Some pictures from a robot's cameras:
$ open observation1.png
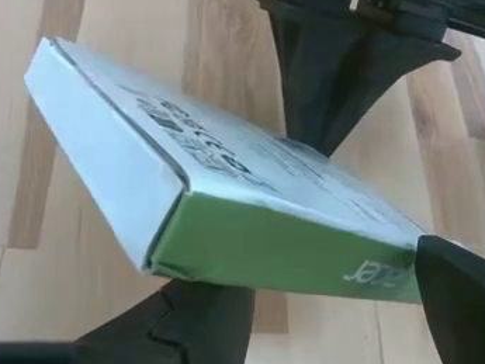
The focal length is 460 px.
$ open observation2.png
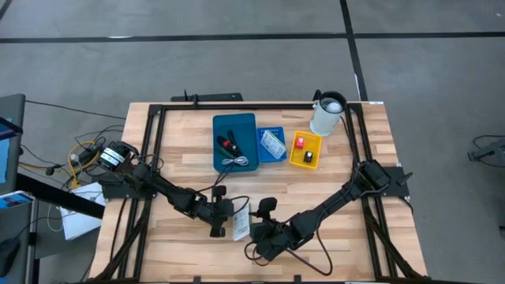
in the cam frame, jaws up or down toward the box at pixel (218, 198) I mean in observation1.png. Move the hand up.
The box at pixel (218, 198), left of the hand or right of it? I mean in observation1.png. Going by the photo, left.
